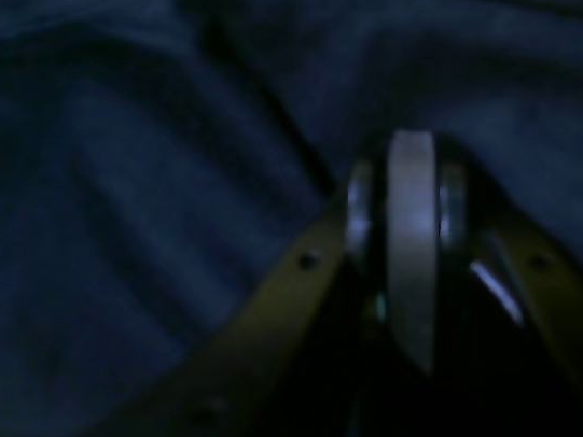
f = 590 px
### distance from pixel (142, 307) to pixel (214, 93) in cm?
My estimate is 5.1 cm.

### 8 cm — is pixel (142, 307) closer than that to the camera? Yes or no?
No.

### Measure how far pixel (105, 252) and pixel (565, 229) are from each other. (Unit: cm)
About 10.4 cm, straight-line.

